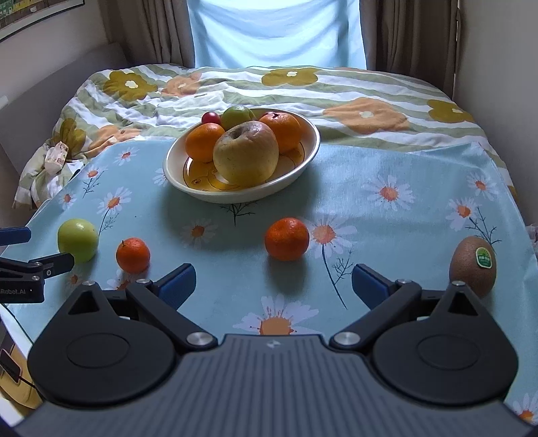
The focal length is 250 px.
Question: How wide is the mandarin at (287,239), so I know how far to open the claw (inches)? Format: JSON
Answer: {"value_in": 1.5}

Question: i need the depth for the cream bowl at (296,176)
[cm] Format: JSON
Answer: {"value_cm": 26.0}

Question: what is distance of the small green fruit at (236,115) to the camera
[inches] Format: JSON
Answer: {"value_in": 13.1}

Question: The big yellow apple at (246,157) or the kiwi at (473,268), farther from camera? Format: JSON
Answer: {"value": "big yellow apple"}

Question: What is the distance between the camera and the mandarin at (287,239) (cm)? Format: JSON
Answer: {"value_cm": 20.9}

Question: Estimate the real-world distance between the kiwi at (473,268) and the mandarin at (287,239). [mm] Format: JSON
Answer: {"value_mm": 166}

